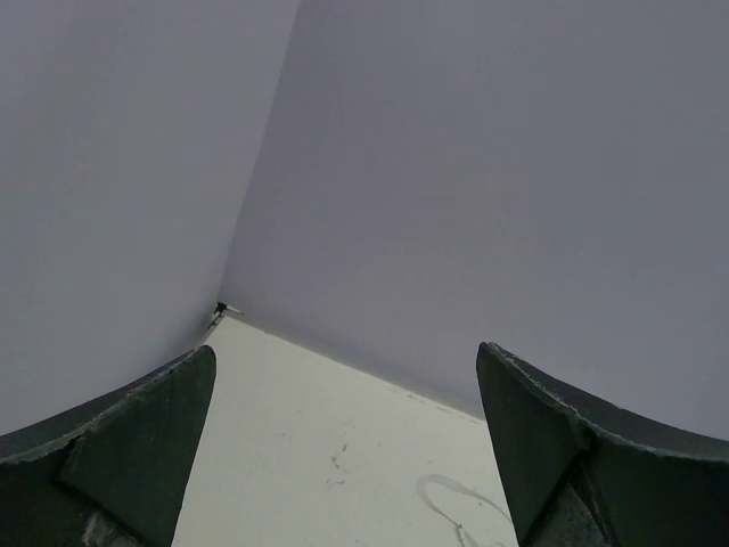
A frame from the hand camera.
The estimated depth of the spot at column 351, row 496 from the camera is 682 millimetres.
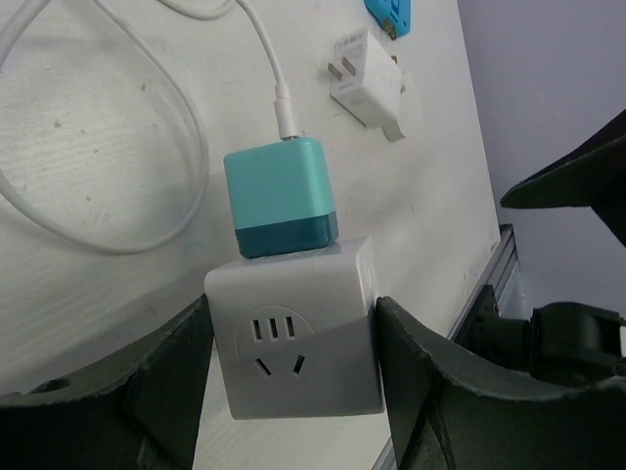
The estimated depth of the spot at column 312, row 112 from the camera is 278 millimetres.
